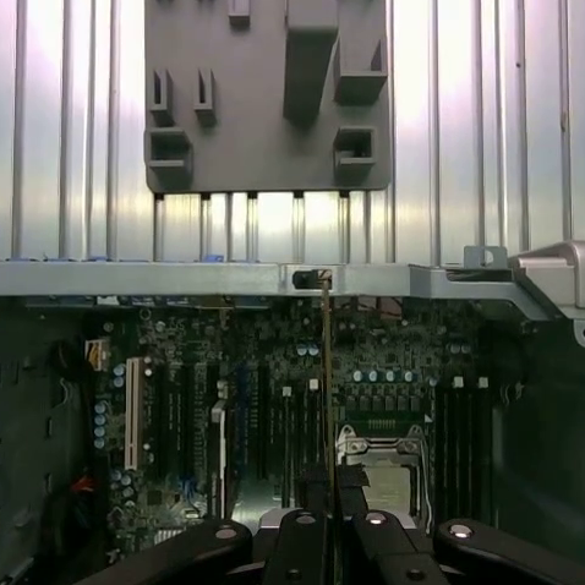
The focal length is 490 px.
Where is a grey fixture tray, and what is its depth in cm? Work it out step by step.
Position in the image: (264, 98)
Edge pixels: (146, 96), (393, 96)
Size in pixels = 393 - 146 = 247 px
Real size ~ 20.7 cm
Depth = focal length * real size / size in pixels = 490 * 20.7 / 247 = 41.1 cm
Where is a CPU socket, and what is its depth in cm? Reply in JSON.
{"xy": [382, 471], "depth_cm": 38.5}
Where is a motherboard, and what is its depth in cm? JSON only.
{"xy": [193, 404], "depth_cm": 38.7}
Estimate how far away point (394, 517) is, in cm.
11.9
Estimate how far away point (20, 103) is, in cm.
40.9
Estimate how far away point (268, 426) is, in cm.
38.9
